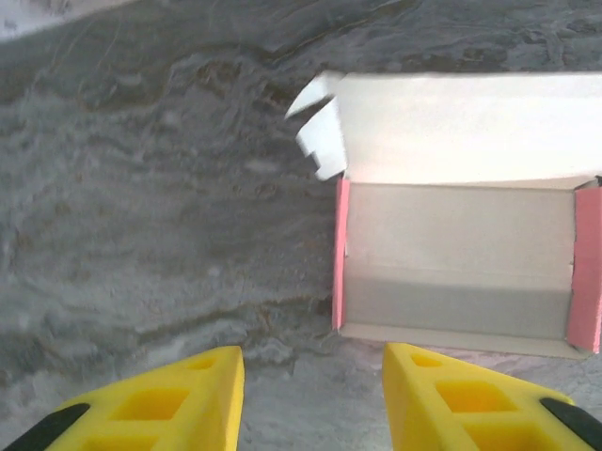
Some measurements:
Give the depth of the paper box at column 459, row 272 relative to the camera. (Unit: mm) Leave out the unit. 330
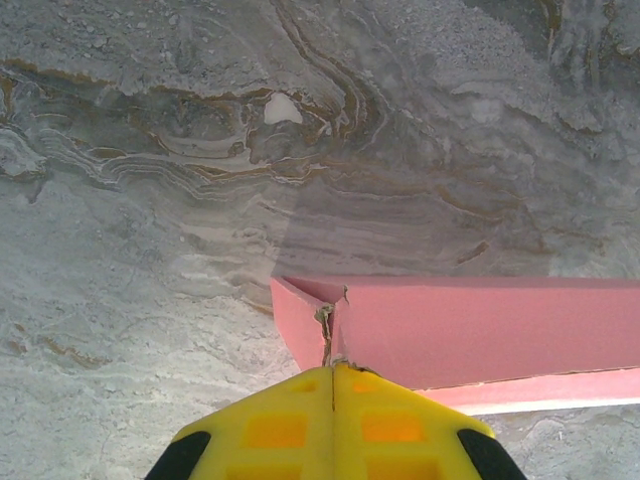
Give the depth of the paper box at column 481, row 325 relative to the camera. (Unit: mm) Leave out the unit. 110
